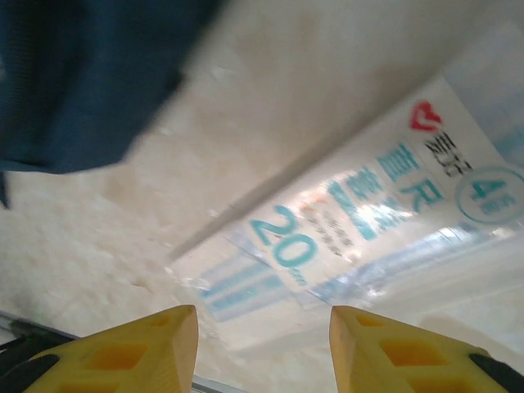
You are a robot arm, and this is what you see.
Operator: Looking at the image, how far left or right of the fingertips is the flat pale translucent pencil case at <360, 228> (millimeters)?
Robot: Right 44 mm.
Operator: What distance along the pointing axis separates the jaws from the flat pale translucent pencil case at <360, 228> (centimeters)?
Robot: 5.7 cm.
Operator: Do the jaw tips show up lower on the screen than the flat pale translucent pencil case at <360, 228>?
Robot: Yes.
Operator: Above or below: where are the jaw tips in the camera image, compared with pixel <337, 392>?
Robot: Above.
